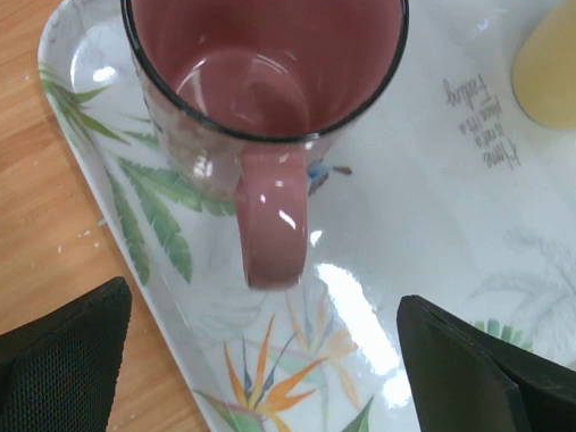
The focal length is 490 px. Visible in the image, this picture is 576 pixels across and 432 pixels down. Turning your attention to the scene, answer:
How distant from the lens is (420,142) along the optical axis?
0.925ft

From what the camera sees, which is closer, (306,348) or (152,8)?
(152,8)

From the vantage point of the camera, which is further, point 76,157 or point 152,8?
point 76,157

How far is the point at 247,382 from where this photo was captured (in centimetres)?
24.6

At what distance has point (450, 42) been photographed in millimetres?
295

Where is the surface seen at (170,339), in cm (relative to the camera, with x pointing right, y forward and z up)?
(-5.5, 22.6, -5.8)

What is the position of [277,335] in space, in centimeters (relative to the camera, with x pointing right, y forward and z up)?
(-0.6, 25.2, -6.2)

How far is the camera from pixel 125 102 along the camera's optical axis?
9.95 inches

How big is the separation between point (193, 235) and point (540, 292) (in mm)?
200

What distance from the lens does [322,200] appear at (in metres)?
0.266

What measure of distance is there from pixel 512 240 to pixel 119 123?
227 mm

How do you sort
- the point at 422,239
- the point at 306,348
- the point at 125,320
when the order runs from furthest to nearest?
the point at 422,239, the point at 306,348, the point at 125,320

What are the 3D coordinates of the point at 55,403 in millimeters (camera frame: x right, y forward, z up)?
(-47, 95, -38)

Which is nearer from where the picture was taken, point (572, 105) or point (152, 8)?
point (152, 8)

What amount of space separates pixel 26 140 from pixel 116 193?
0.178ft

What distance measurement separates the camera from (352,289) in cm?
26.3

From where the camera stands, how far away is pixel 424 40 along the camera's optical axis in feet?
0.957

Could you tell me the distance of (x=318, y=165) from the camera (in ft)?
0.881

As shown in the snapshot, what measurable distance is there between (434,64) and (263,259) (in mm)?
196

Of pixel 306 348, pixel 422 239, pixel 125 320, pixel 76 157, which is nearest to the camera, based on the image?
pixel 125 320

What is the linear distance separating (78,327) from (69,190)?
0.512 feet

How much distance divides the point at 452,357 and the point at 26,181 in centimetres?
22.0

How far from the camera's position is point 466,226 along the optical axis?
11.06 inches
